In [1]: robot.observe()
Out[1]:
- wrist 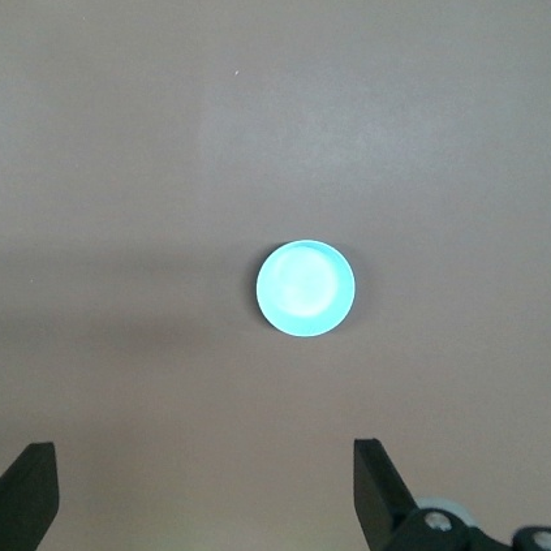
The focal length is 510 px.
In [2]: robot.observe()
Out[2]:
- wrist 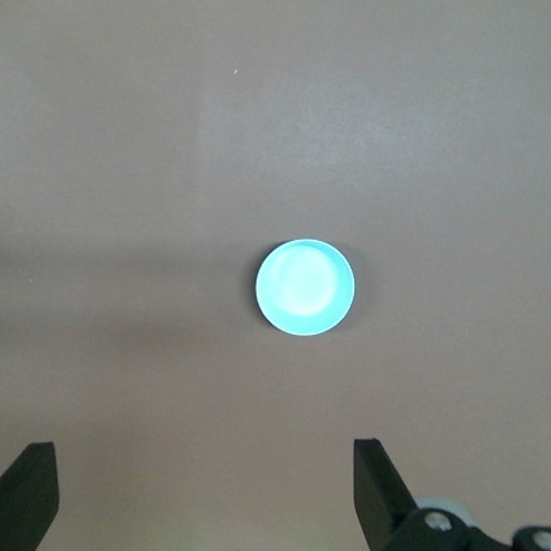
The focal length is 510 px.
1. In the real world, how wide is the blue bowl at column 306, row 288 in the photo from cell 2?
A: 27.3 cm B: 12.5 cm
B
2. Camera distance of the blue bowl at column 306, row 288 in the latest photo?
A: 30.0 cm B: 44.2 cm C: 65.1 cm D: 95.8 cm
C
